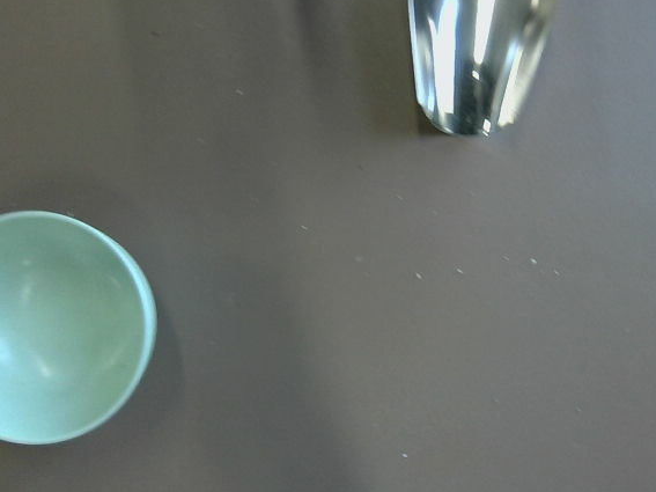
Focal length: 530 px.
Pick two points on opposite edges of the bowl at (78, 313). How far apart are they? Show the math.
Actual size ≈ 12.6 cm
Edge pixels: (78, 220), (78, 435)
Size in pixels = 435 - 220 = 215 px
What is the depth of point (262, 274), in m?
0.368
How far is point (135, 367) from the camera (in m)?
0.321
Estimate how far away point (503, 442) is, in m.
0.368
